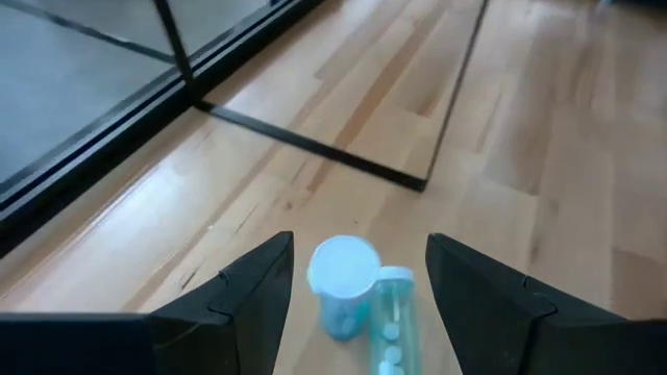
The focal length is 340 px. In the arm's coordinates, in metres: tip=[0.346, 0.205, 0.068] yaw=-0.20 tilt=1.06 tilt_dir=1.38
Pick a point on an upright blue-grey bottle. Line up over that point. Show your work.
Upright blue-grey bottle: at (342, 281)
Where the gripper would land: (364, 275)
Error right in the image ≈ -0.008 m
Error up in the image ≈ -0.003 m
Image right, in the arm's axes = (cos(yaw), sin(yaw)) = (cos(-0.20), sin(-0.20)) = (0.980, -0.199)
Image up, in the arm's axes = (-sin(yaw), cos(yaw)) = (0.199, 0.980)
Move = error right × image right + error up × image up = -0.008 × (0.980, -0.199) + (-0.003) × (0.199, 0.980) = (-0.008, -0.001) m
Goal = tip + move = (0.346, 0.205) + (-0.008, -0.001) = (0.338, 0.204) m
Length of the move = √((-0.008)² + (-0.001)²) = 0.008 m
Lined up before the move (within 0.02 m)? 0.008 < 0.02, so yes
